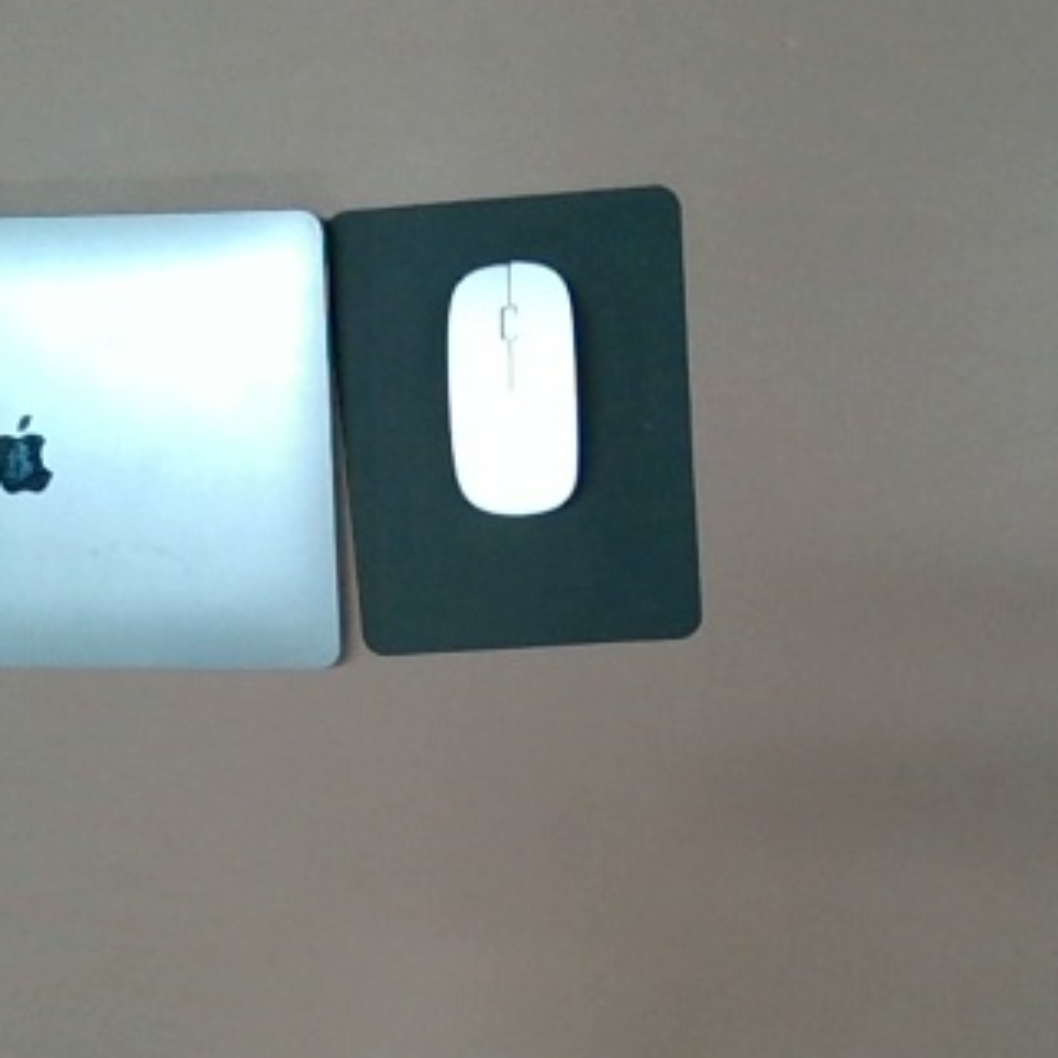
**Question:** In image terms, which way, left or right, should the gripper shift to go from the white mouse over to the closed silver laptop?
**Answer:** Left.

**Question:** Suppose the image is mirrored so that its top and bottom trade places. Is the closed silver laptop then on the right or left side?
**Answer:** Left.

